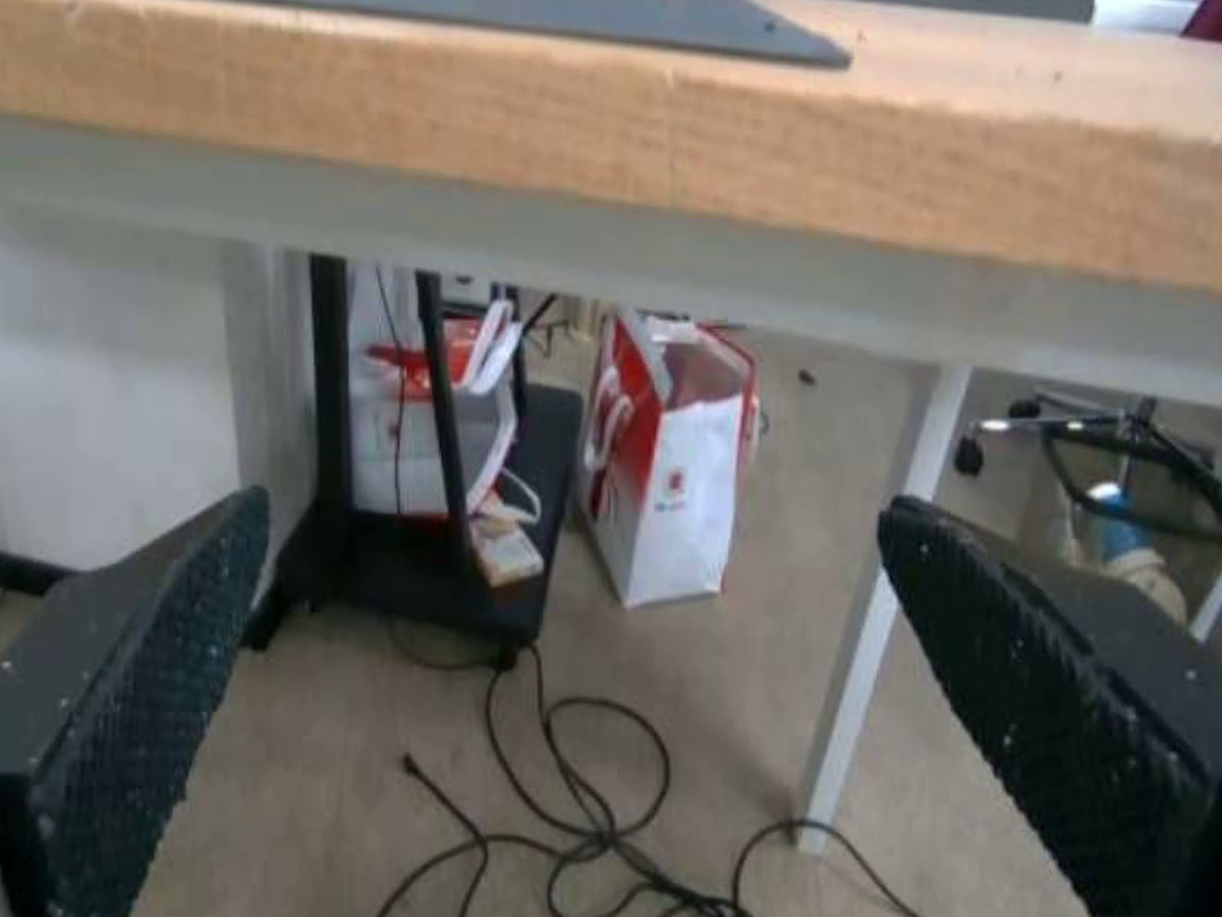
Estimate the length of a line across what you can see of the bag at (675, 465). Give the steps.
Real size ≈ 27.8 cm
Edge pixels: (582, 450), (737, 476)
Size in pixels = √((737 - 582)² + (476 - 450)²) = 157 px
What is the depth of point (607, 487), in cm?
133.4
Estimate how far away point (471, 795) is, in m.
0.995
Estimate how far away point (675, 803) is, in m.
1.011
